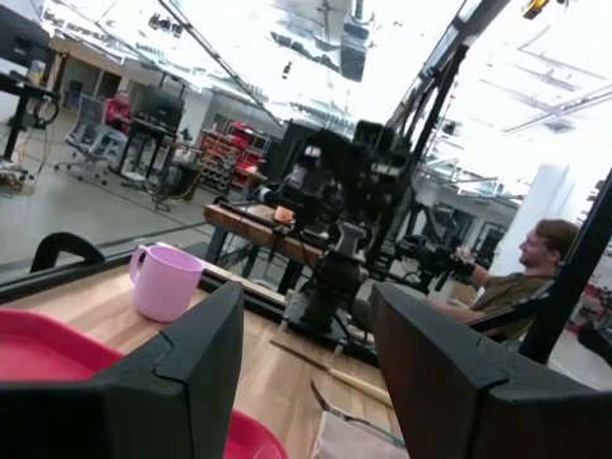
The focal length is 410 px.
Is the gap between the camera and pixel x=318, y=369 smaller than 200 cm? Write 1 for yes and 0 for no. 1
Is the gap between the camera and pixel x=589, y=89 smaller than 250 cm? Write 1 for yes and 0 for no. 0
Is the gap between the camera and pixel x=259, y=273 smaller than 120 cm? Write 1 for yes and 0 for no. 0
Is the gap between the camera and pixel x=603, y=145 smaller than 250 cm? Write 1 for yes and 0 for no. 0
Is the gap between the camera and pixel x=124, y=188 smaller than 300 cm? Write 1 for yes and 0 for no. 0
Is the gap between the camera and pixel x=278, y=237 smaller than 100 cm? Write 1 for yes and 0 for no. 0
